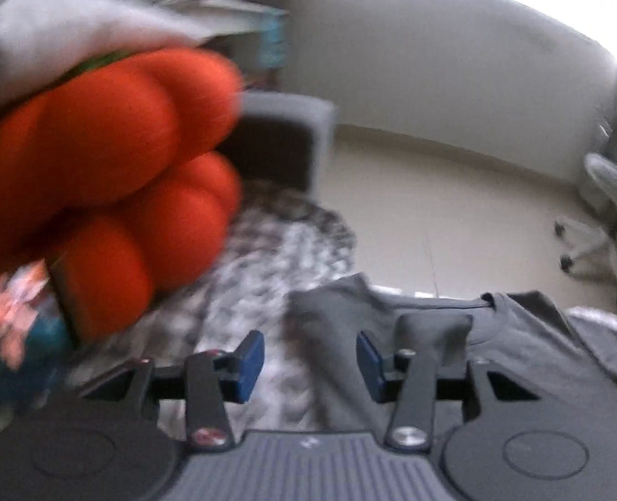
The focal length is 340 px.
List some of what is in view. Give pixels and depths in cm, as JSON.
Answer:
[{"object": "pale pillow", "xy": [63, 34], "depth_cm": 19.0}, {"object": "orange knobbly cushion", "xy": [100, 165], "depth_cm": 23.0}, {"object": "grey T-shirt", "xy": [512, 347], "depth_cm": 32.1}, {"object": "checked blanket", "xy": [267, 256], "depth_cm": 42.0}]

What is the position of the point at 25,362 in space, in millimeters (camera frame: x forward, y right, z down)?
(198, -237, 92)

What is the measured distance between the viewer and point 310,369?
271mm

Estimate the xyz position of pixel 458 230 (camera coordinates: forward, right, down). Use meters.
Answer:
(1.324, 0.630, -0.086)

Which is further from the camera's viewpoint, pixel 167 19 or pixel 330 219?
pixel 330 219

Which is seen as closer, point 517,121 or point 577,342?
point 577,342

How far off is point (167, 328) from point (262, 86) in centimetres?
171.0

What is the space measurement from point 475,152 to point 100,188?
7.038 feet

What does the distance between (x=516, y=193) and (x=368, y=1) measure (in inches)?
54.97

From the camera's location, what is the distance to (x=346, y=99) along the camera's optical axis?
1883 mm

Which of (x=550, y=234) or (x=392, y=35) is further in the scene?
(x=392, y=35)

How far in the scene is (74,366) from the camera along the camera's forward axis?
0.26 metres

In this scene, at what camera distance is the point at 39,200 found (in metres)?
0.23

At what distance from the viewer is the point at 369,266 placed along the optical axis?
1.10 metres

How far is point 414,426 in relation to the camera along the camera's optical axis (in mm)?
64

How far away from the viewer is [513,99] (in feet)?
5.40

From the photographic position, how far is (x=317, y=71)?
1799 mm

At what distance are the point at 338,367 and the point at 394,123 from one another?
1.93m
